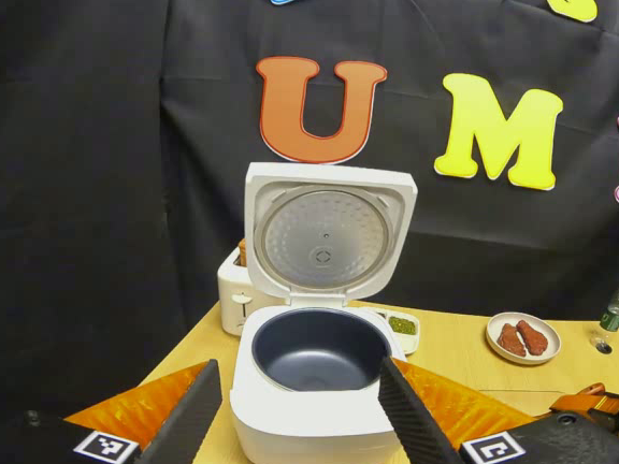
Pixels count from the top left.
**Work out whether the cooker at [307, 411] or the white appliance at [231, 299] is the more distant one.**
The white appliance.

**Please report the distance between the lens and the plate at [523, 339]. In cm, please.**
61.5 cm.

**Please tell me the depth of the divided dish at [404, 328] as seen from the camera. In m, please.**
0.690 m.

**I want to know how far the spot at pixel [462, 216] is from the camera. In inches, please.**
30.5 in.

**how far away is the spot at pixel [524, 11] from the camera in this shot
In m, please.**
0.554 m.

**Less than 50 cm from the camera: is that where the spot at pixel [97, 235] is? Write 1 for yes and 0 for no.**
0

